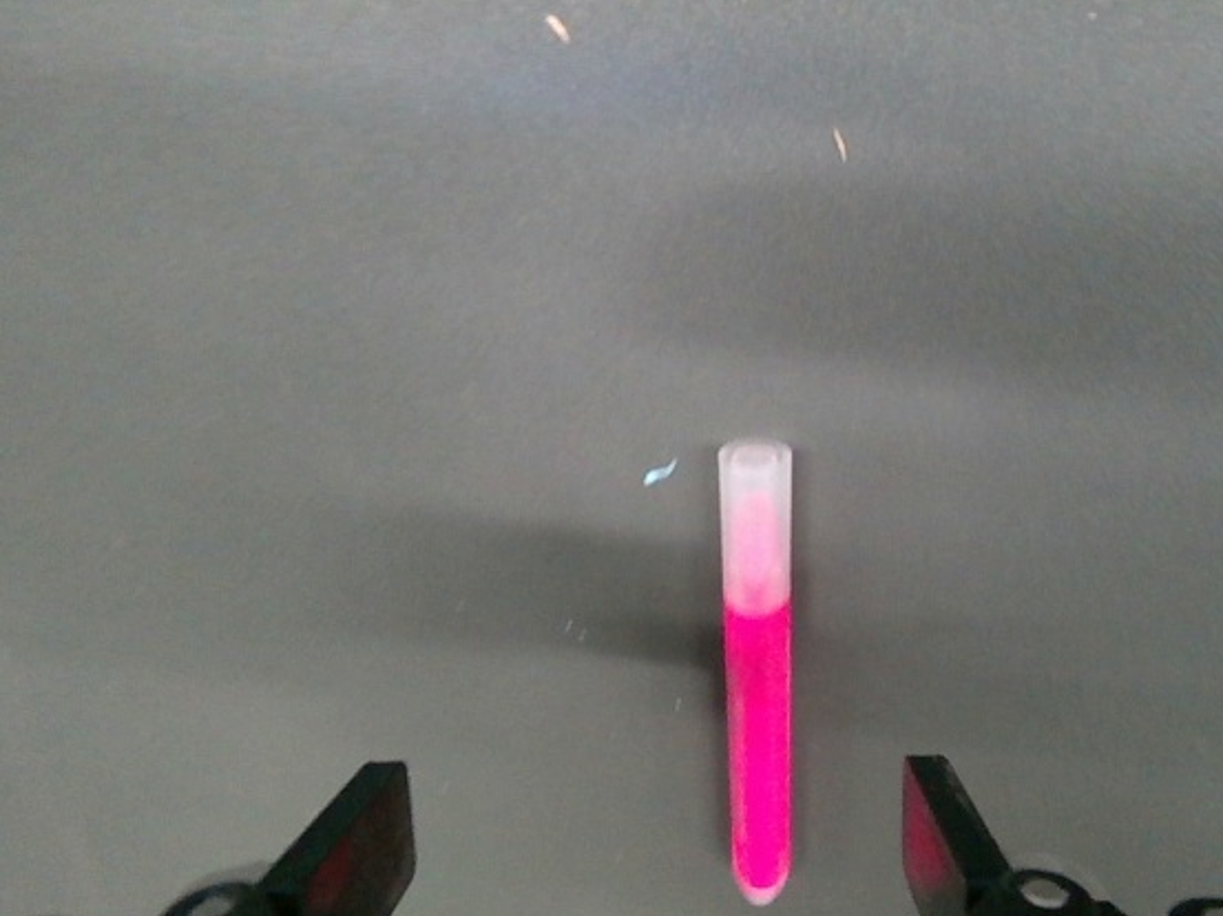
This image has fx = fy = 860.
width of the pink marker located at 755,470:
1.5 cm
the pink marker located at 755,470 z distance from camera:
18.1 cm
